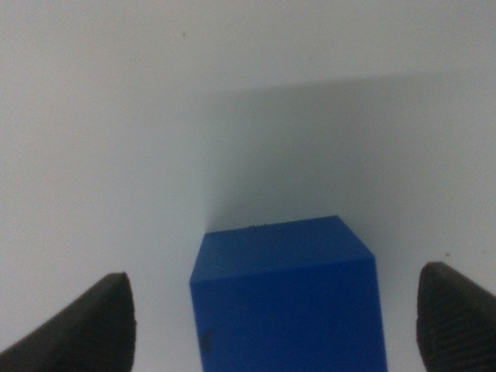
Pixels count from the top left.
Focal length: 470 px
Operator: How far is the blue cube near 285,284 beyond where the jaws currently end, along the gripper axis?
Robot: approximately 0.015 m
